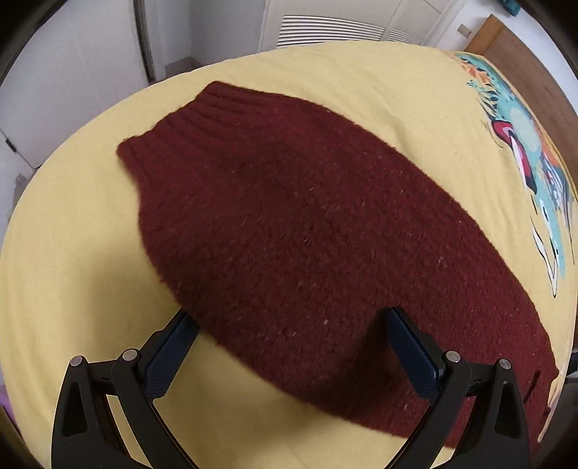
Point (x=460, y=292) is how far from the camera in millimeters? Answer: 117 mm
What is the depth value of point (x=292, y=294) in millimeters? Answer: 109 mm
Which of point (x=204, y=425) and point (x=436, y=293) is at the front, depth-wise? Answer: point (x=204, y=425)
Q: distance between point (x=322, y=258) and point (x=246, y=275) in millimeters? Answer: 40 mm
